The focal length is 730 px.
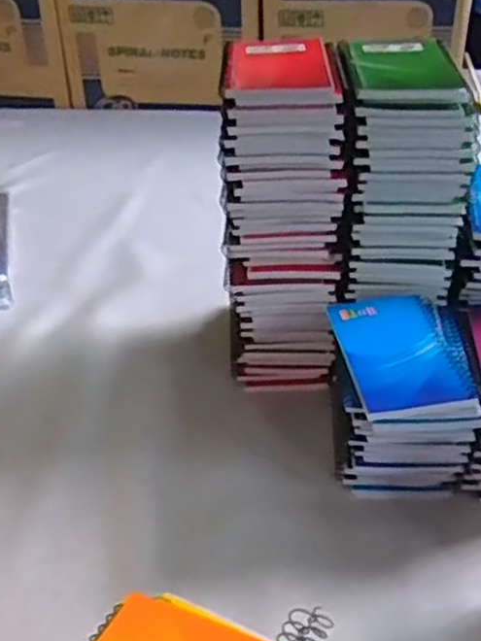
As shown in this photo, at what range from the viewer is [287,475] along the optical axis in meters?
0.60

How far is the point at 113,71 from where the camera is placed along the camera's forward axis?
1.34 m

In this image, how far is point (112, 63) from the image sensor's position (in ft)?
4.37

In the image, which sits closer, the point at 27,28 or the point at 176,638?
the point at 176,638

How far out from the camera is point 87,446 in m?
0.64

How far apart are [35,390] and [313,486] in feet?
0.95

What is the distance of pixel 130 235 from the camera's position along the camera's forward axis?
0.96 meters

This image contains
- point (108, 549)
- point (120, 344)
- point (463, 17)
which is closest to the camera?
point (108, 549)

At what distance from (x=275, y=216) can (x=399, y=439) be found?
0.21m

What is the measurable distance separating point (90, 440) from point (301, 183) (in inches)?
11.29

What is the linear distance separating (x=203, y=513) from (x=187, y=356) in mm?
201

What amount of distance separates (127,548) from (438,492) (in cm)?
25.3

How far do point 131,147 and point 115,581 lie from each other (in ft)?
2.70

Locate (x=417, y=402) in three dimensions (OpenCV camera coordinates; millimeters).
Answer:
(126, 58, 509)

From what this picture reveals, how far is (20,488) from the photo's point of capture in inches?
23.75

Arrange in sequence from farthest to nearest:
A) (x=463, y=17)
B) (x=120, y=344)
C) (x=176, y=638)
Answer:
(x=463, y=17) → (x=120, y=344) → (x=176, y=638)

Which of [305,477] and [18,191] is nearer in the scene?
[305,477]

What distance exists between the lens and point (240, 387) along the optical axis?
69.7 centimetres

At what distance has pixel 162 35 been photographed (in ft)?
4.23

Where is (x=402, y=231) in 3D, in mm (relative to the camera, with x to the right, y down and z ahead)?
(135, -74, 601)

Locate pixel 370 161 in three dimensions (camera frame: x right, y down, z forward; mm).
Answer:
(101, -123, 567)

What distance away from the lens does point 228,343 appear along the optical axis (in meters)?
0.75
